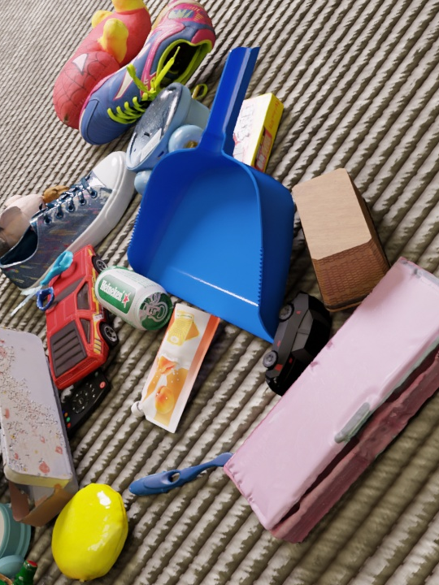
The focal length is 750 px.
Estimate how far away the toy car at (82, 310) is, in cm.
89.2
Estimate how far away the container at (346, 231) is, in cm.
64.0
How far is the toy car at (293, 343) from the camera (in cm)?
63.8
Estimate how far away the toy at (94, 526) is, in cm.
72.3
